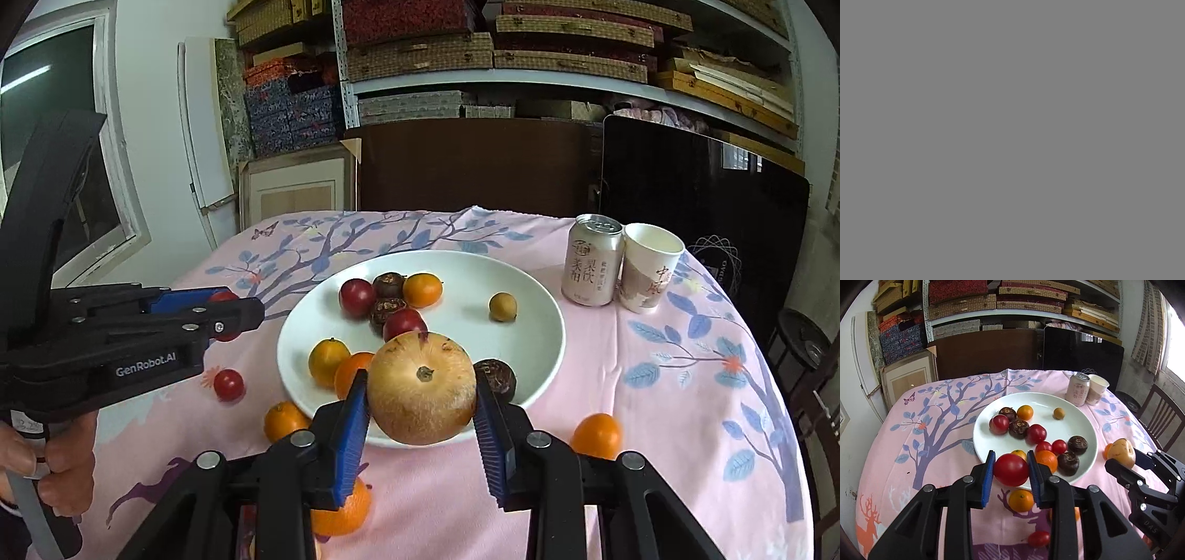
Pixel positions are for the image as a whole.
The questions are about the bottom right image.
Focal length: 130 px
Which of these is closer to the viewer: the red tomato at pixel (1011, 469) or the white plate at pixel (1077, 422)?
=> red tomato
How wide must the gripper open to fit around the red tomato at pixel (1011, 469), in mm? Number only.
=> 31
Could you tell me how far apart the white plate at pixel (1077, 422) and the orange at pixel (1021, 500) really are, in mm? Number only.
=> 227
